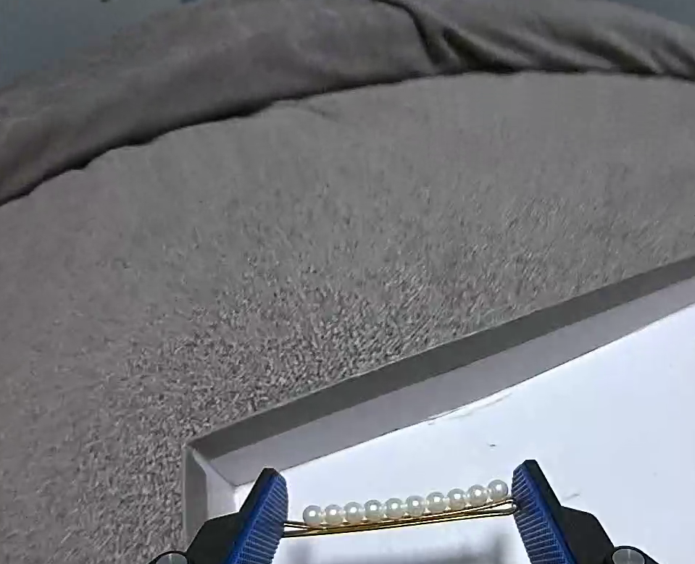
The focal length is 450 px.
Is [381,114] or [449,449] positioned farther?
[381,114]

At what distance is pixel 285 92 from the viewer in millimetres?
513

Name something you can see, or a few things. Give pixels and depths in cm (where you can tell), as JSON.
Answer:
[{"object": "pearl hairpin", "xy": [405, 507]}, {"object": "shallow white tray", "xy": [654, 313], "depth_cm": 17.5}, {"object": "grey bedspread", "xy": [256, 246], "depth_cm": 28.7}]

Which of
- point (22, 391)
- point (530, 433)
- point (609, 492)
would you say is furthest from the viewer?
point (22, 391)

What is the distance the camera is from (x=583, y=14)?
0.516 m

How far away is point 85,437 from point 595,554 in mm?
227

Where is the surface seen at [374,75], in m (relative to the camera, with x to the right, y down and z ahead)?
(0.026, -0.259, 0.515)

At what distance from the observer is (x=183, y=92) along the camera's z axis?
1.667 feet

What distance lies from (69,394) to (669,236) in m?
0.381

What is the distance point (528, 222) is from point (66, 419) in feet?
0.969

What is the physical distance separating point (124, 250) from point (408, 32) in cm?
42.4

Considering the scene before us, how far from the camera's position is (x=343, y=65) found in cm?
51.2

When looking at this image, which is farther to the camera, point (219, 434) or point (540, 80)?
point (540, 80)

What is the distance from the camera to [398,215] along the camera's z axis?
0.287m

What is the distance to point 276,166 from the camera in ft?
1.242

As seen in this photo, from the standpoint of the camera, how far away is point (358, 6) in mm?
532

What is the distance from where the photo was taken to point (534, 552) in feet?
0.273

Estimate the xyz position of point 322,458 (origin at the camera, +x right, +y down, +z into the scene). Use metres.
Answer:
(-0.011, 0.069, 0.166)
